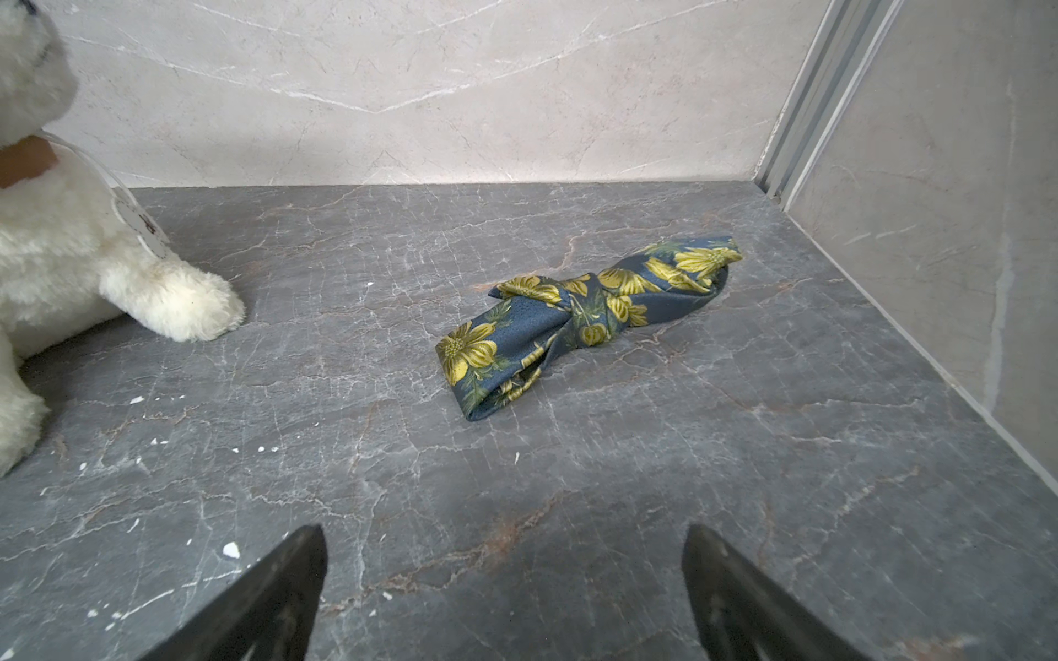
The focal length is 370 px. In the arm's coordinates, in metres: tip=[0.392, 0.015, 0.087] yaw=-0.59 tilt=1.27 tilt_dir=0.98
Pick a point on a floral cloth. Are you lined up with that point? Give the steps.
Floral cloth: at (584, 309)
Spot straight below the gripper: (511, 614)
Gap right in the picture ≈ 0.041 m
Gap up in the picture ≈ 0.128 m
Picture right, in the arm's axes = (cos(yaw), sin(yaw)) = (cos(-0.59), sin(-0.59)) = (0.831, -0.556)
Picture up, in the arm's axes = (-sin(yaw), cos(yaw)) = (0.556, 0.831)
Move = gap right × picture right + gap up × picture up = 0.041 × (0.831, -0.556) + 0.128 × (0.556, 0.831) = (0.105, 0.084) m
Target = tip + move = (0.392, 0.015) + (0.105, 0.084) = (0.497, 0.099) m
Length of the move = √(0.105² + 0.084²) = 0.134 m
Lined up (within 0.02 m)? 0.134 ≥ 0.02, so no
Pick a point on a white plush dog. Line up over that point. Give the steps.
White plush dog: at (69, 246)
Spot straight below the gripper: (511, 614)
Gap right in the picture ≈ -0.229 m
Gap up in the picture ≈ 0.131 m
Picture right, in the arm's axes = (cos(yaw), sin(yaw)) = (cos(-0.59), sin(-0.59)) = (0.831, -0.556)
Picture up, in the arm's axes = (-sin(yaw), cos(yaw)) = (0.556, 0.831)
Move = gap right × picture right + gap up × picture up = -0.229 × (0.831, -0.556) + 0.131 × (0.556, 0.831) = (-0.117, 0.236) m
Target = tip + move = (0.392, 0.015) + (-0.117, 0.236) = (0.275, 0.251) m
Length of the move = √((-0.117)² + 0.236²) = 0.263 m
Lined up already (within 0.02 m)? 0.263 ≥ 0.02, so no
